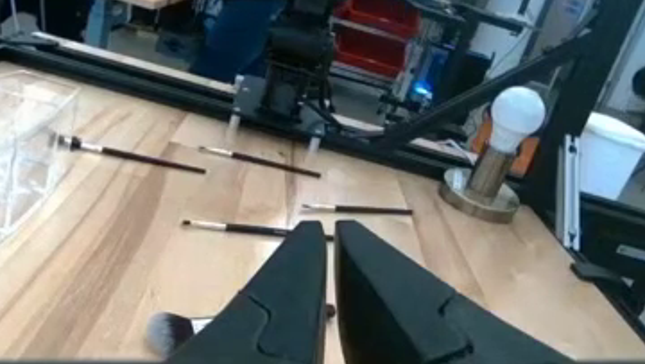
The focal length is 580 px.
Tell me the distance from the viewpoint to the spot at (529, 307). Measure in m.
0.534 meters
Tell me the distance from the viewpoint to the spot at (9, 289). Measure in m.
0.343 meters
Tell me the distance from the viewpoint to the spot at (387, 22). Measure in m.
4.215 meters
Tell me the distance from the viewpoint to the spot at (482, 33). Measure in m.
3.965 meters
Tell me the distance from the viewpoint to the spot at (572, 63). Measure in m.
0.737 meters
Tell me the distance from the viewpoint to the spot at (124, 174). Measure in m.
0.524 meters
